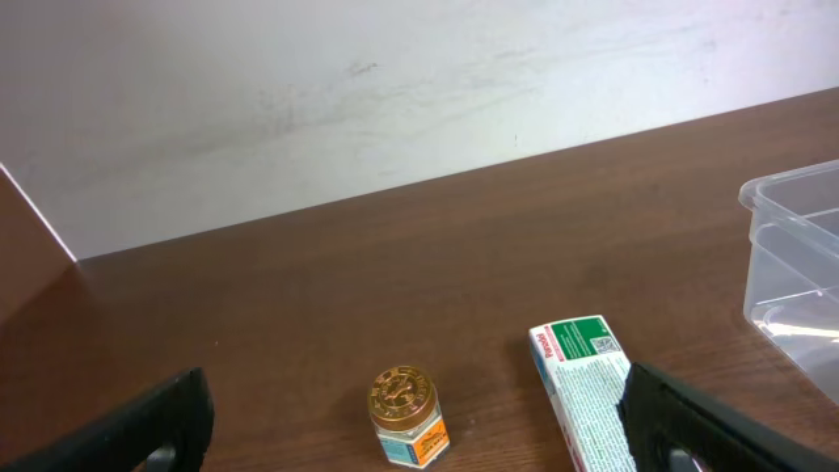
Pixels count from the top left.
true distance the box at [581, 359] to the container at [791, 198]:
16.1 centimeters
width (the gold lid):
3.9 centimeters
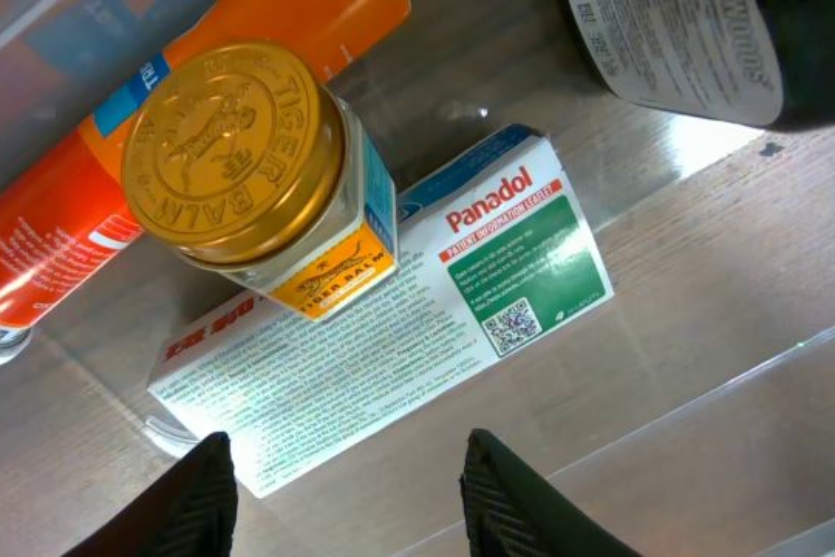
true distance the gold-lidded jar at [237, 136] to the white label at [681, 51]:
8.5 centimeters
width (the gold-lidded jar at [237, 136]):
3.8 centimeters
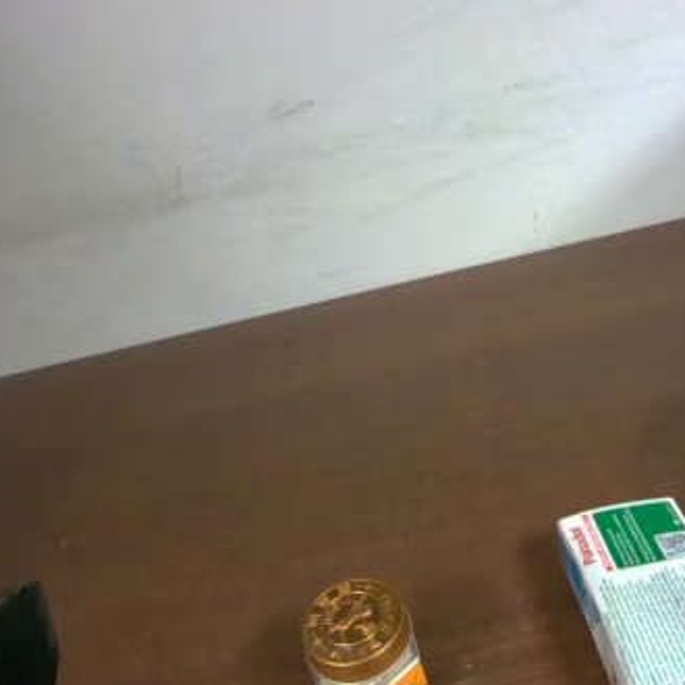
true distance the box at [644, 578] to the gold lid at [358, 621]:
11.1 centimeters
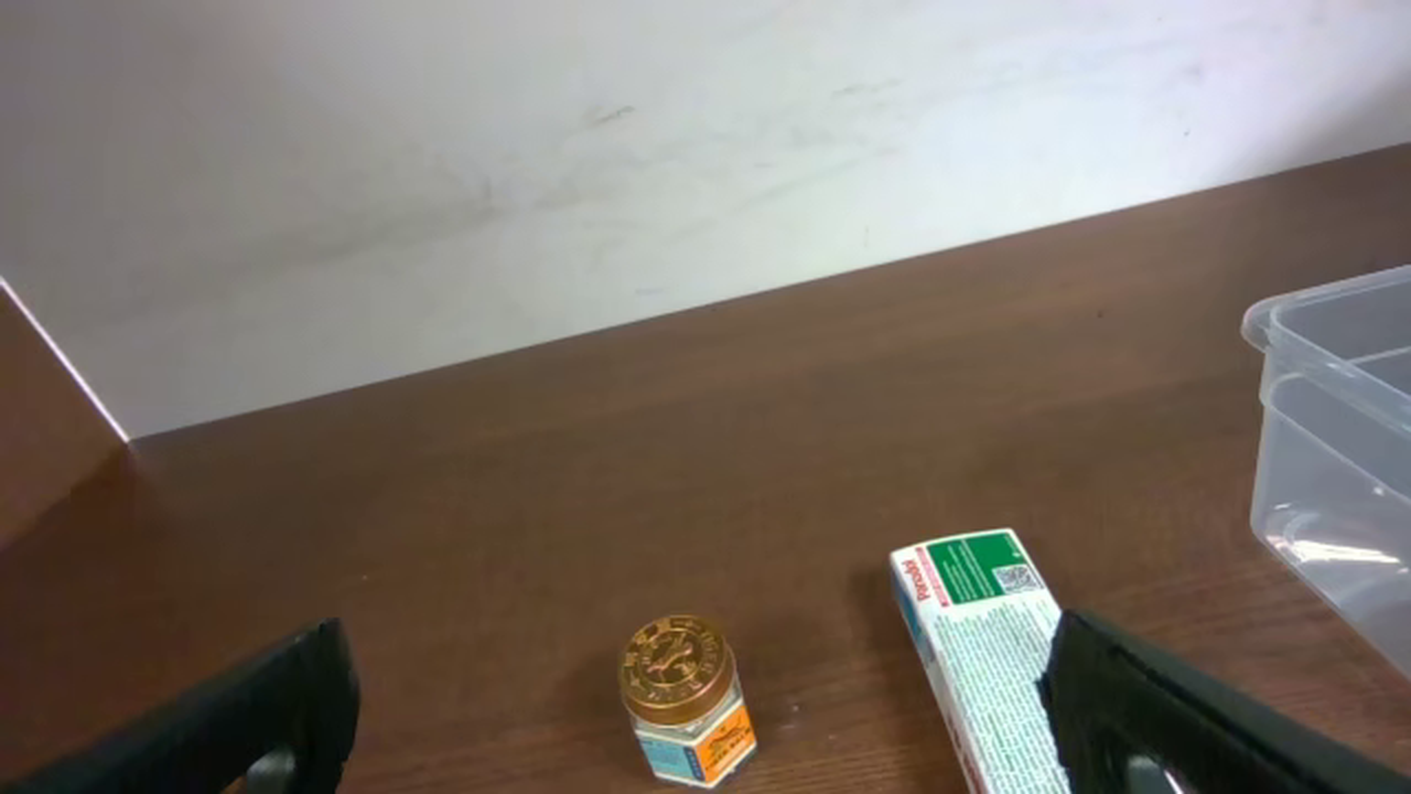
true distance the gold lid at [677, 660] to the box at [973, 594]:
11.3 centimeters
